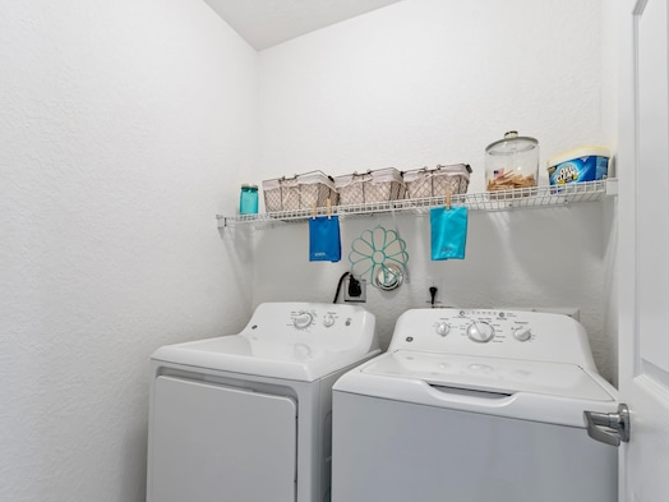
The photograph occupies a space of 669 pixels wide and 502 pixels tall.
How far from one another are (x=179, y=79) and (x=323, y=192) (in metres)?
0.82

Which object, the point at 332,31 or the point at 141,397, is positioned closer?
the point at 141,397

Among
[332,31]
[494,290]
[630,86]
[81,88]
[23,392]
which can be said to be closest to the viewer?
[630,86]

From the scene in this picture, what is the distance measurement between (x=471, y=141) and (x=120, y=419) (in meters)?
1.81

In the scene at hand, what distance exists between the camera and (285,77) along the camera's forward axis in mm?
2127

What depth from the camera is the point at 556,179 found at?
1296 millimetres

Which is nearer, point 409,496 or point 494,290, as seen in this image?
point 409,496

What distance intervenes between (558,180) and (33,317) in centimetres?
173

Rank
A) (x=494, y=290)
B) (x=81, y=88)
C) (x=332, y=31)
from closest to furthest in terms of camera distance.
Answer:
(x=81, y=88), (x=494, y=290), (x=332, y=31)

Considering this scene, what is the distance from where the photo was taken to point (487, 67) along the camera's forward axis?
1659 millimetres

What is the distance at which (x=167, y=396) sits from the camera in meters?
1.22

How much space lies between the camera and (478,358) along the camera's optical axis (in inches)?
48.1

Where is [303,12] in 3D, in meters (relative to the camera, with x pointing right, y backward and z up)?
(-0.16, -1.90, 1.21)

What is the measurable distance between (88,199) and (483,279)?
5.06 feet

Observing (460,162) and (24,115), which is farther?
(460,162)

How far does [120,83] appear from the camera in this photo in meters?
1.37

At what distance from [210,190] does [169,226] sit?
1.04 feet

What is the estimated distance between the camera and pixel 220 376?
1.15m

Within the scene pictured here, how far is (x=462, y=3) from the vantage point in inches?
68.0

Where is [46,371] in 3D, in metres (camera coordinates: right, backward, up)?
(-0.89, -1.09, -0.37)

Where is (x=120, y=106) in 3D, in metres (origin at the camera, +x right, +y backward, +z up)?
(-0.81, -1.37, 0.54)

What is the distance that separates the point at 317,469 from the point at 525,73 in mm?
1681

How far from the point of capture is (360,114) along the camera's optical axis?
6.23ft
